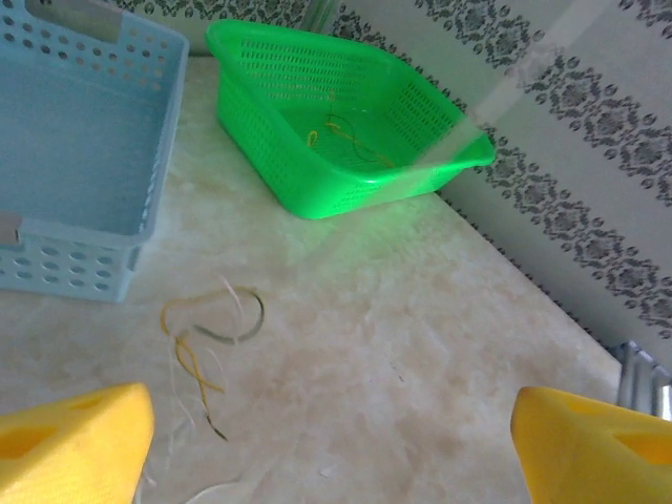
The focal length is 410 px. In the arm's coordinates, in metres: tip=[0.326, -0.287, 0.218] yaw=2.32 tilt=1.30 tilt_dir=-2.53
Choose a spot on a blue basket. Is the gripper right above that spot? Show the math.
Blue basket: pixel (89, 104)
Going straight down, the gripper lands: below the image
Gap right in the image ≈ -0.180 m
Gap up in the image ≈ 0.353 m
Image right, in the arm's axes = (cos(yaw), sin(yaw)) = (cos(2.32), sin(2.32)) = (-0.681, 0.732)
Image up, in the arm's axes = (-sin(yaw), cos(yaw)) = (-0.732, -0.681)
Move = gap right × image right + gap up × image up = -0.180 × (-0.681, 0.732) + 0.353 × (-0.732, -0.681) = (-0.136, -0.372) m
New position = tip + move = (0.326, -0.287) + (-0.136, -0.372) = (0.190, -0.659) m
Length of the move = √((-0.136)² + (-0.372)²) = 0.396 m
Lined up (within 0.02 m)? 0.396 ≥ 0.02, so no
